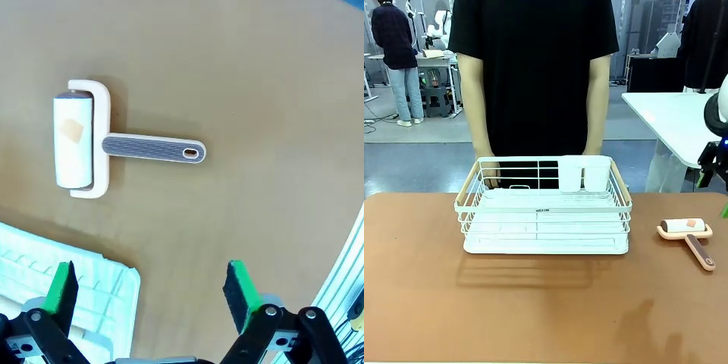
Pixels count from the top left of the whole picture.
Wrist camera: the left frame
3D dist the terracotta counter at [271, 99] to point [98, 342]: 31.6 cm
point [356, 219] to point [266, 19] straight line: 28.3 cm
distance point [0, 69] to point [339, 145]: 45.2 cm
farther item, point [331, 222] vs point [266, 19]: point [331, 222]
